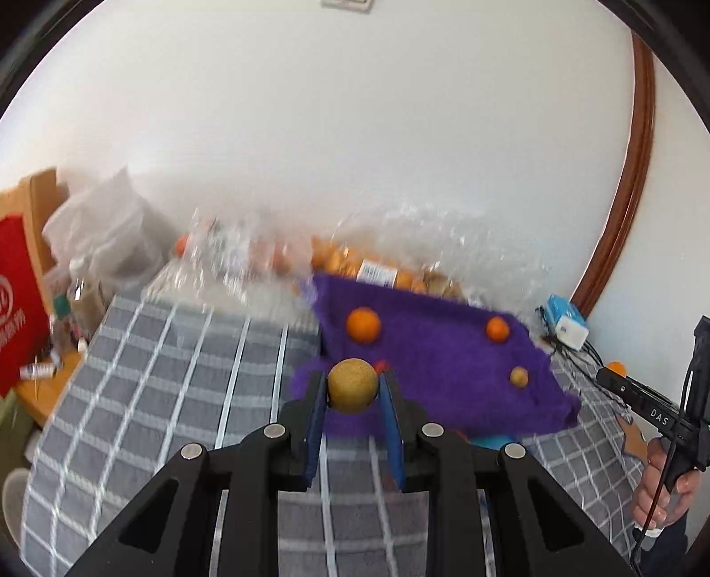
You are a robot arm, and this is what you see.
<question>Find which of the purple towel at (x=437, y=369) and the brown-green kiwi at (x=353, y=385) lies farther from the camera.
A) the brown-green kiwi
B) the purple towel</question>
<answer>B</answer>
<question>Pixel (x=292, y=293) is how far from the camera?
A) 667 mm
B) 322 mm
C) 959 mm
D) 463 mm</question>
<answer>B</answer>
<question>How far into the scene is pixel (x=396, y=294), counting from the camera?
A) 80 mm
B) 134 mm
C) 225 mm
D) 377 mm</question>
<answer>D</answer>
